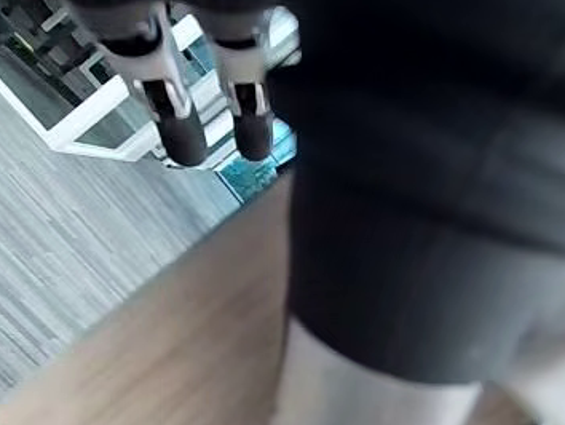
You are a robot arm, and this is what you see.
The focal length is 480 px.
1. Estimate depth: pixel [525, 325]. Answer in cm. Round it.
6cm.
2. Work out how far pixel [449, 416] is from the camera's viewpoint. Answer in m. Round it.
0.06m.
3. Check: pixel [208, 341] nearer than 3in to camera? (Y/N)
N.
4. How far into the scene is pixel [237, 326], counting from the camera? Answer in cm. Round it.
11cm.
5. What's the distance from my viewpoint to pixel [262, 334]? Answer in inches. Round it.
4in.
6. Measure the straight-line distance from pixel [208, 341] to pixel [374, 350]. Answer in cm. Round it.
6cm.
